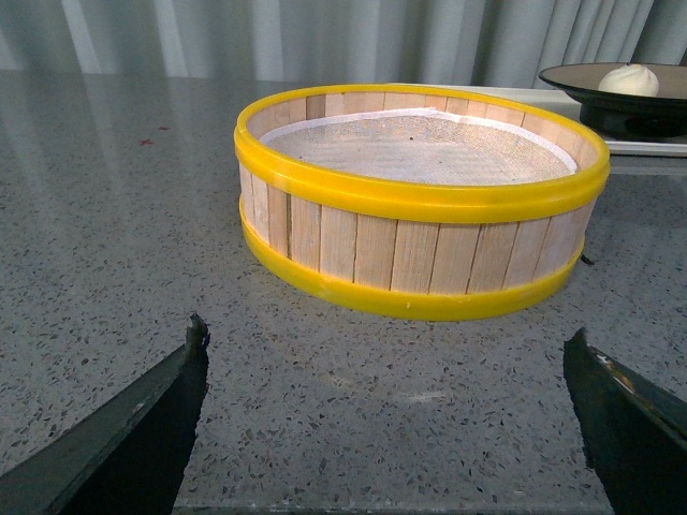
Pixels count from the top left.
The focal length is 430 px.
Input: Distance from the jaw tips to the steamer basket at pixel 419,215 along the approach axis?
Output: 8.3 cm.
Input: Is the steamer basket at pixel 419,215 right of the gripper or left of it?
Output: Right.
